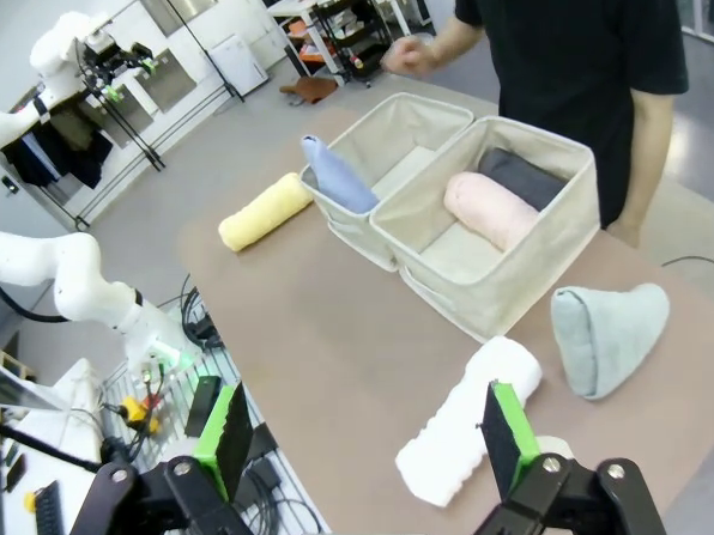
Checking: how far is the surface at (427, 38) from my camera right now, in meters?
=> 3.14
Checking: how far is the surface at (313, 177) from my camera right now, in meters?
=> 0.80
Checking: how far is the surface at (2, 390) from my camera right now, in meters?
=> 0.79
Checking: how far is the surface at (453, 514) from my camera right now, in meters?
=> 0.47
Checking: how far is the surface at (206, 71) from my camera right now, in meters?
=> 3.79
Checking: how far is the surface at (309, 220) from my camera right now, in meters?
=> 0.92
